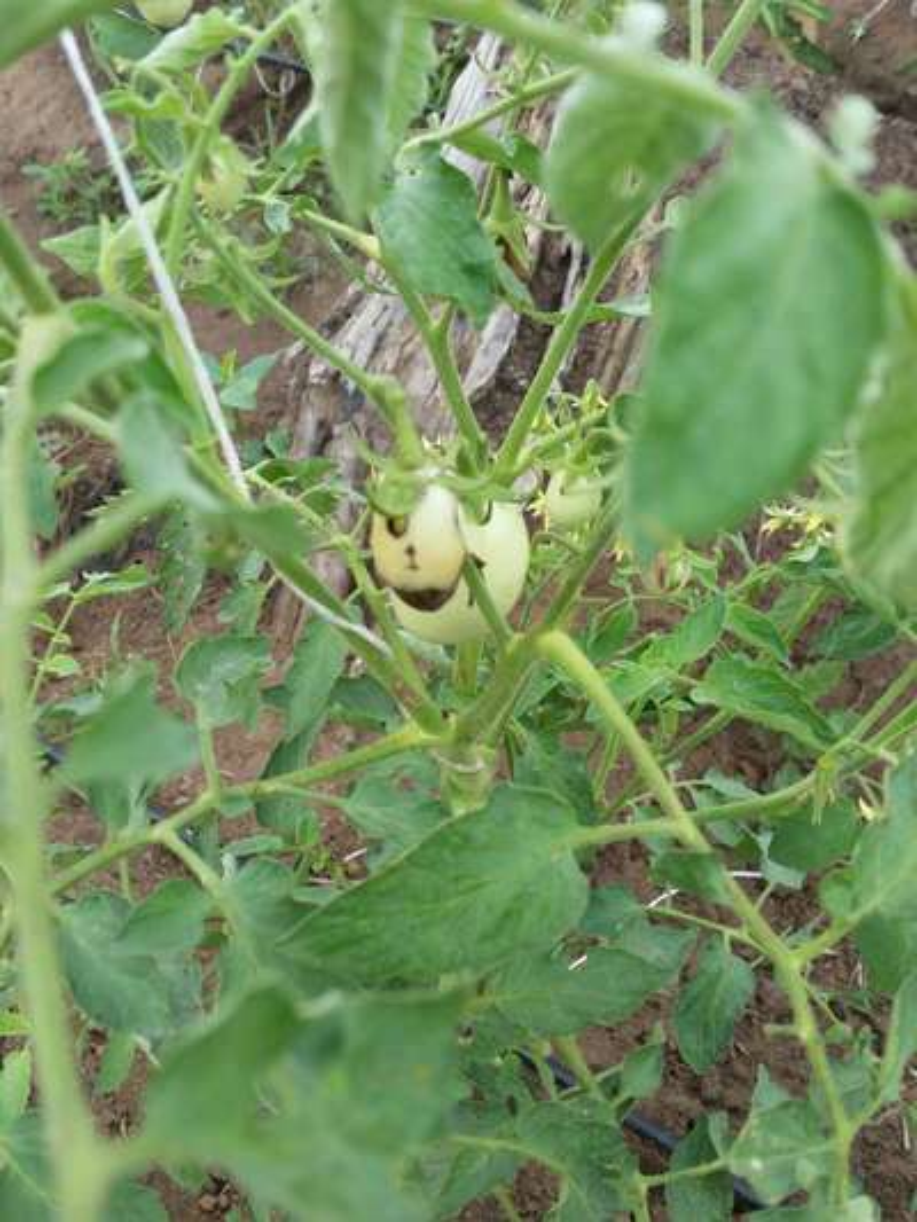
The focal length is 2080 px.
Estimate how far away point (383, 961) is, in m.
0.597
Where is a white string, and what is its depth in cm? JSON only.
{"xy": [179, 310], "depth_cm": 66.5}
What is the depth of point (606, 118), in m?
0.457
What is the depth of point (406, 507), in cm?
65.3
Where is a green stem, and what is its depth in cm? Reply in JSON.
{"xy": [734, 890], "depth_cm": 61.0}
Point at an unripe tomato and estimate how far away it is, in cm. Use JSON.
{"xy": [496, 574], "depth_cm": 71.2}
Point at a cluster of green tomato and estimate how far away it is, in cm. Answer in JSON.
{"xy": [459, 542], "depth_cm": 67.0}
